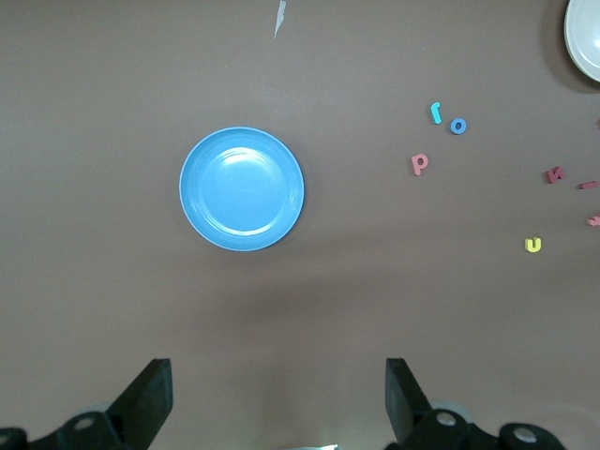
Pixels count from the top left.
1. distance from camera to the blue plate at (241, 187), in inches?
The camera is 23.5 in from the blue plate at (241, 187).
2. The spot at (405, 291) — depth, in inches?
The camera is 25.2 in from the spot at (405, 291).
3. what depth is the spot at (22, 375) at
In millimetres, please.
656 mm.
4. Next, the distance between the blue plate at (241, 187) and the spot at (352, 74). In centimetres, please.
Estimated: 25.3 cm.
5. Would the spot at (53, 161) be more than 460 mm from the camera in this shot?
yes
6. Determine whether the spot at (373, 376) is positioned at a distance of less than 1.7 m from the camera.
yes
